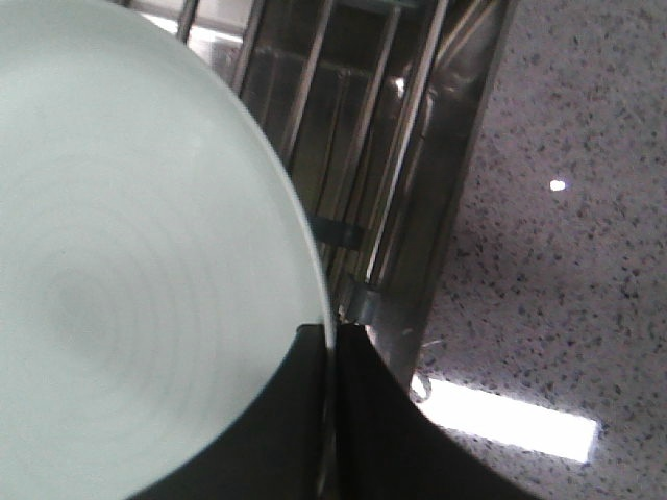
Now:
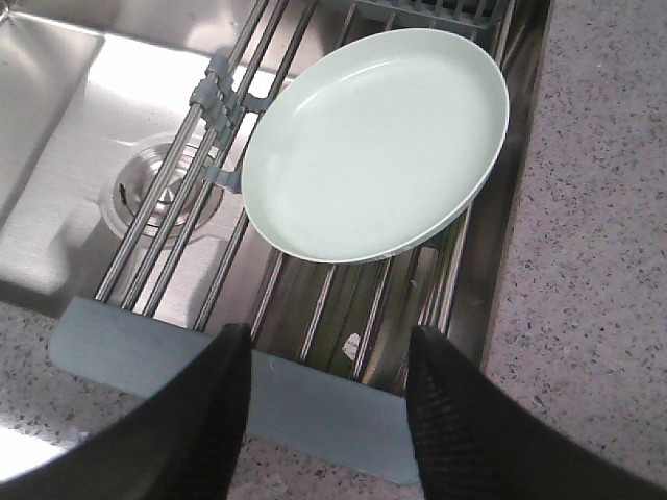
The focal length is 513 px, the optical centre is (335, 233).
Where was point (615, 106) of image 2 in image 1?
[569, 276]
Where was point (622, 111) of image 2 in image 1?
[579, 285]
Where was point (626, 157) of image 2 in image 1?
[571, 370]
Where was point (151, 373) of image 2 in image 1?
out of view
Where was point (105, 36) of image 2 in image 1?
out of view
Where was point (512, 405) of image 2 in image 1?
on the gripper
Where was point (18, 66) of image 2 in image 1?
out of view
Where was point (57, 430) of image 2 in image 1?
out of view
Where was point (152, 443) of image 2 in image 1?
on the gripper
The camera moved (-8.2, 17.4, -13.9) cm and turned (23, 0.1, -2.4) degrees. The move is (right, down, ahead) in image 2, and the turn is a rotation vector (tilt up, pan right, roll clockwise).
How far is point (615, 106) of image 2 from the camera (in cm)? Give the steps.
Match in image 1: (569, 276)
Lens distortion: small
With the camera's turn undone = (569, 276) rotated by (-23, -0.1, 2.4) degrees = (591, 515)
Parallax in y = 515 - 106 = 409 px
Pixels from centre = 515 - 233 = 282 px
Depth = (focal length * move down - pixels from centre * move ahead) / parallax = (513 * 17.4 - 282 * (-13.9)) / 409 = (8926.2 - (-3919.8)) / 409 = 12846 / 409 = 31.4 cm
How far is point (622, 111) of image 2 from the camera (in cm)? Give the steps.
Match in image 1: (579, 285)
Lens distortion: small
With the camera's turn undone = (579, 285) rotated by (-23, -0.1, 2.4) degrees = (604, 527)
Parallax in y = 527 - 111 = 416 px
Pixels from centre = 527 - 233 = 294 px
Depth = (focal length * move down - pixels from centre * move ahead) / parallax = (513 * 17.4 - 294 * (-13.9)) / 416 = (8926.2 - (-4086.6)) / 416 = 13012.8 / 416 = 31.3 cm
